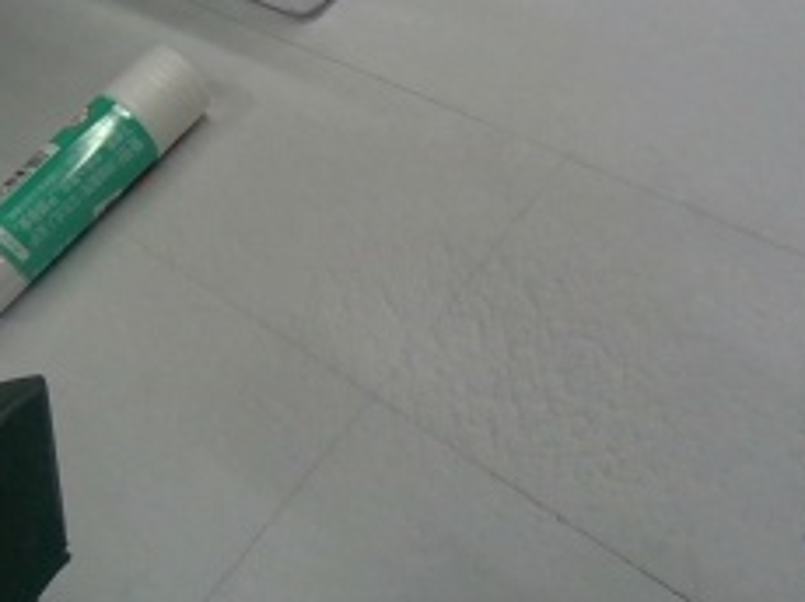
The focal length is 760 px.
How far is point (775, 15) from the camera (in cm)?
23.4
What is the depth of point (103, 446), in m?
0.202
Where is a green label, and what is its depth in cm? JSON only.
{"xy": [99, 155], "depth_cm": 22.5}
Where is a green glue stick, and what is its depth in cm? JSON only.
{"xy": [57, 194], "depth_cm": 22.0}
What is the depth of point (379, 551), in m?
0.176
